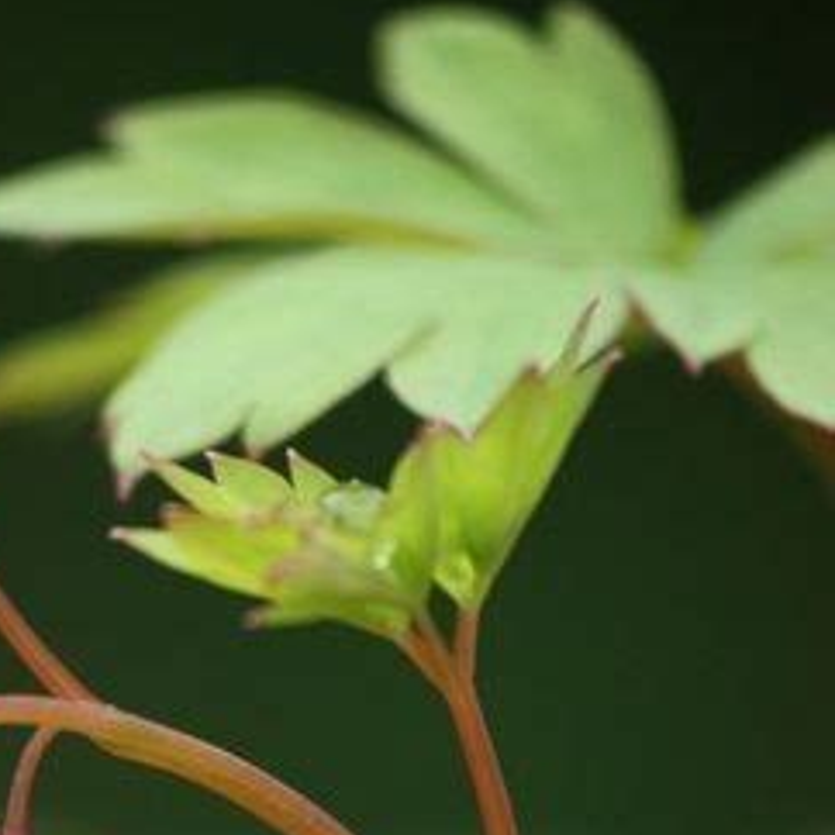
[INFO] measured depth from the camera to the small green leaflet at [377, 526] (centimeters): 17
